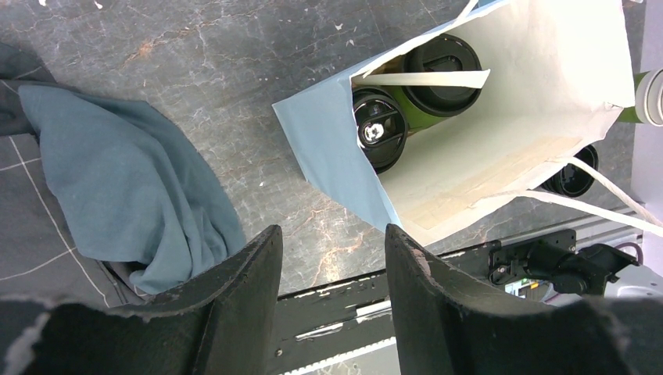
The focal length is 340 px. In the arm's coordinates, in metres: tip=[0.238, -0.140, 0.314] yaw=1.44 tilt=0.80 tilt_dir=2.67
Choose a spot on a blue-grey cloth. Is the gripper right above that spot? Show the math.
Blue-grey cloth: pixel (132, 181)
Spot straight below the gripper: (258, 171)
Gap right in the image: about -0.122 m
Gap up in the image: about 0.005 m (measured in the arm's xy plane; from this camera angle, the point appears below the landing spot)
Image right, in the arm's axes = (cos(yaw), sin(yaw)) = (cos(1.44), sin(1.44)) = (0.130, 0.991)
Image up, in the arm's axes = (-sin(yaw), cos(yaw)) = (-0.991, 0.130)
Move = gap right * image right + gap up * image up = -0.122 * (0.130, 0.991) + 0.005 * (-0.991, 0.130) = (-0.021, -0.120) m
New position = tip + move = (0.238, -0.140) + (-0.021, -0.120) = (0.217, -0.260) m
Length of the move = sqrt((-0.021)^2 + (-0.120)^2) = 0.122 m
Lined up (within 0.02 m)? 0.122 >= 0.02, so no
